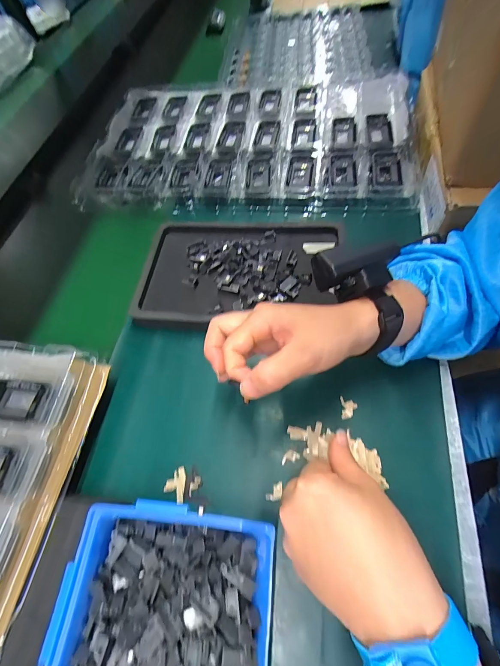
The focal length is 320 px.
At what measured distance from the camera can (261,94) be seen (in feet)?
1.871

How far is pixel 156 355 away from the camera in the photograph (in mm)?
358

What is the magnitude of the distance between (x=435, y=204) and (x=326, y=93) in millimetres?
362

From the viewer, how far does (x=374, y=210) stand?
1.387 feet

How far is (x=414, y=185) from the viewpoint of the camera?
0.431 metres

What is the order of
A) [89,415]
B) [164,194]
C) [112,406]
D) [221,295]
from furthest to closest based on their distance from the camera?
[164,194]
[221,295]
[112,406]
[89,415]

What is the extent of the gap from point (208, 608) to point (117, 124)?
0.694 meters

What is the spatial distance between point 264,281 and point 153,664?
0.330 metres

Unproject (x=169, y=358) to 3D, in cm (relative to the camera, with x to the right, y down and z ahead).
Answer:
(-9.1, 2.9, 35.6)

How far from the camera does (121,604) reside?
0.221 meters

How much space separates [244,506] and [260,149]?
48.6 cm

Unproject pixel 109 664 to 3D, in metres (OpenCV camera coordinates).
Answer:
(-0.091, 0.214, 0.204)

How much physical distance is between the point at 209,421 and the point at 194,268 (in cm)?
18.8

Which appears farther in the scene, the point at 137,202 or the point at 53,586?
the point at 137,202

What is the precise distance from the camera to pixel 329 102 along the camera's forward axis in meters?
0.534

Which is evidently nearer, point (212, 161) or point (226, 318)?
point (226, 318)

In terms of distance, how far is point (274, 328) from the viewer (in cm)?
23.3

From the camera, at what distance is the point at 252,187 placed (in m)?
0.455

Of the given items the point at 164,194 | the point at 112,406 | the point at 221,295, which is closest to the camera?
the point at 112,406

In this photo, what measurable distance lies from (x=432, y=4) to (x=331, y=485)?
2.794 feet

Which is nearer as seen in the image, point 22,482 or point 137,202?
point 22,482

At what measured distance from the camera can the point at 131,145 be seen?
53.1cm

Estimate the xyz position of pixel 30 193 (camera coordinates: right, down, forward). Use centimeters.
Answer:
(-42.2, -26.7, 60.8)
